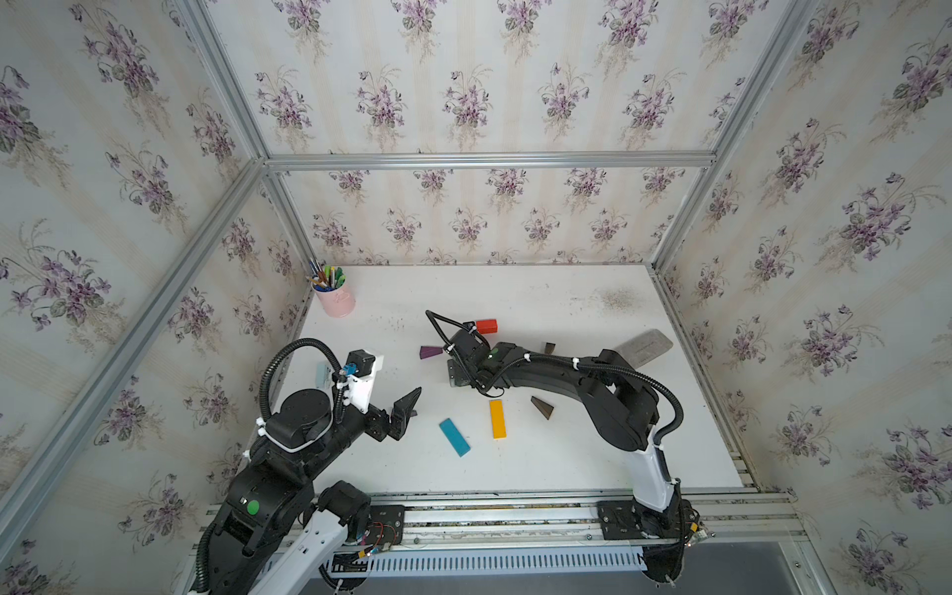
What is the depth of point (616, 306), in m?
1.125
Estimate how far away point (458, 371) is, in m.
0.841
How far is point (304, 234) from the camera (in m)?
1.136
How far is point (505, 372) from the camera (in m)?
0.640
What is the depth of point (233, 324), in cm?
87.7
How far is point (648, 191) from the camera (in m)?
1.074
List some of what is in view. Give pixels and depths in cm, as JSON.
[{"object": "brown triangle block", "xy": [546, 409], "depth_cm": 88.2}, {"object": "yellow long block", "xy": [498, 420], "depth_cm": 88.8}, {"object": "teal long block", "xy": [447, 425], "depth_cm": 87.1}, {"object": "pink pen cup", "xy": [340, 303], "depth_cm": 102.8}, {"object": "coloured pens bunch", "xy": [324, 278], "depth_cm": 104.1}]
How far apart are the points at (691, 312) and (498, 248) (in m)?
0.639
